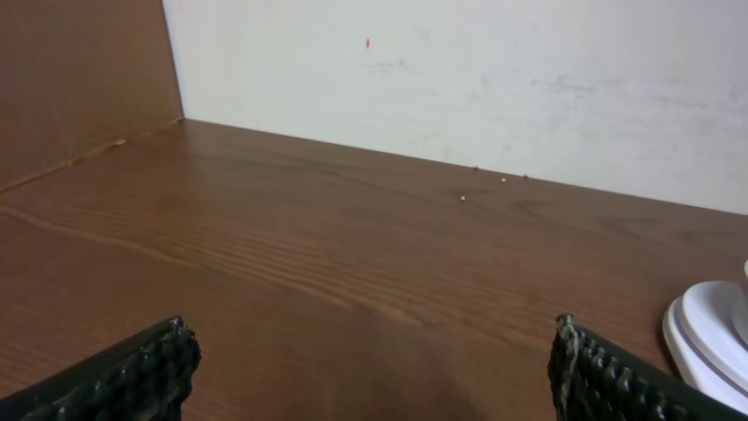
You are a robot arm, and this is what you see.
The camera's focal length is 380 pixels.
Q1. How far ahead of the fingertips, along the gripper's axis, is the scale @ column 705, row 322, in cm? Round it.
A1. ~15 cm

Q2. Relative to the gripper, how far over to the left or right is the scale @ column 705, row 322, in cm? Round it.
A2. 25 cm right

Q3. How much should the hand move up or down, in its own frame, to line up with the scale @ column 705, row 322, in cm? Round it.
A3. 13 cm down

